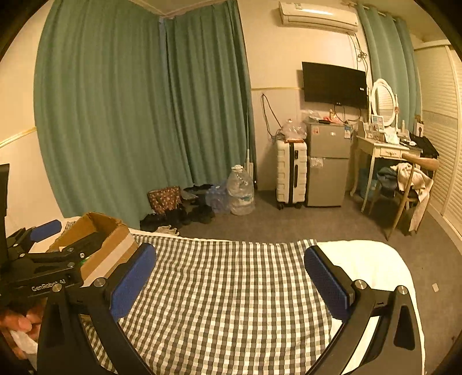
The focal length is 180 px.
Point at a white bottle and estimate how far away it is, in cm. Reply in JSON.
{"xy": [241, 193], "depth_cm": 154.3}
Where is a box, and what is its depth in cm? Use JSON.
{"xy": [119, 246], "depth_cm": 34.2}
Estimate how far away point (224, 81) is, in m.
1.636
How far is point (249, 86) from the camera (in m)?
1.581
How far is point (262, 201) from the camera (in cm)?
182.9
